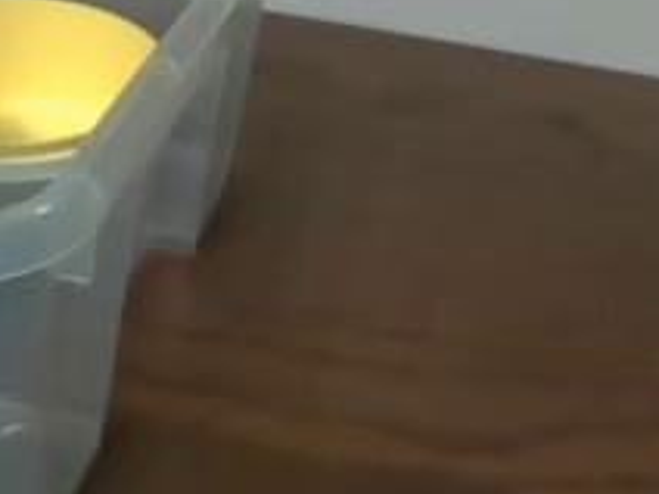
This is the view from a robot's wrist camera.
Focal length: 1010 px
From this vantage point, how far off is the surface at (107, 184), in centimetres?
19.4cm.

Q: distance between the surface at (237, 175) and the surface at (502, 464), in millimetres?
183mm.

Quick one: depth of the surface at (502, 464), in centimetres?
33.2cm.

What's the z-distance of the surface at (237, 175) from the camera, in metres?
0.450m.

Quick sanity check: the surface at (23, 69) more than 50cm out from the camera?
Nope.

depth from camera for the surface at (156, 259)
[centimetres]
39.4cm.

